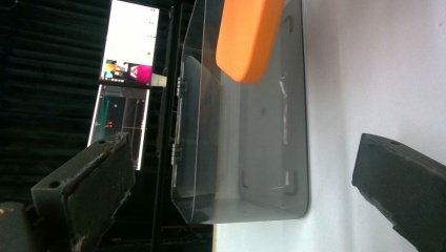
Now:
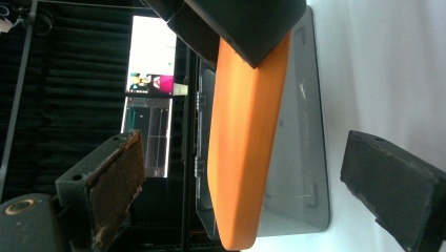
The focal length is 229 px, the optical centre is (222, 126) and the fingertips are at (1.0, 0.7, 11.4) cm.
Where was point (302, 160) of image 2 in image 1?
[283, 148]
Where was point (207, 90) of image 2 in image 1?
[189, 77]
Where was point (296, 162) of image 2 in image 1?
[277, 150]
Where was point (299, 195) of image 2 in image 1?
[278, 185]
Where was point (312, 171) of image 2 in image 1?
[292, 159]
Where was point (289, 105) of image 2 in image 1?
[272, 96]
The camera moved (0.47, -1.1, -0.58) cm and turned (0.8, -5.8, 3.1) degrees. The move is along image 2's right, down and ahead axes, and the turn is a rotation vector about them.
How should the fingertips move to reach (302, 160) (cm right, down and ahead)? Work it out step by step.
In image 1: (283, 148)
Lens distortion: small
Without the rotation = (283, 148) rotated by (-0.8, 5.8, -3.1) degrees = (310, 148)
Shift in y = 148 − 160 = -12 px
Pixels from centre = 148 − 126 = 22 px
Depth = (focal length × move down − pixels from centre × move ahead) ÷ shift = (229 × (-1.1) − 22 × (-0.58)) ÷ (-12) = (-251.9 − (-12.76)) ÷ (-12) = -239.14 ÷ (-12) = 19.9 cm
Right of the camera = (x − centre x) × depth ÷ focal length = (302 − 222) × 19.9 ÷ 229 = 7.0 cm
Down from the camera = (y − centre y) × depth ÷ focal length = (160 − 126) × 19.9 ÷ 229 = 3.0 cm
Offset = (right, down, depth) − fingertips = (7.0, 3.0, 19.9) − (1.0, 0.7, 11.4) = (6.0, 2.3, 8.5) cm
Between the fingers? no
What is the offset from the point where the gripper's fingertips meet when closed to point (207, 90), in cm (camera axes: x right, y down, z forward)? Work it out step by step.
In image 1: (189, 77)
Lens distortion: small
Without the rotation = (189, 77) rotated by (-0.8, 5.8, -3.1) degrees = (210, 82)
Shift in y = 82 − 90 = -8 px, too small to triangulate
Estimated depth ≈ 36.6 cm
Right of the camera = (x − centre x) × depth ÷ focal length = (207 − 222) × 36.6 ÷ 229 = -2.4 cm
Down from the camera = (y − centre y) × depth ÷ focal length = (90 − 126) × 36.6 ÷ 229 = -5.8 cm
Offset = (right, down, depth) − fingertips = (-2.4, -5.8, 36.6) − (1.0, 0.7, 11.4) = (-3.4, -6.5, 25.2) cm
Between the fingers? no
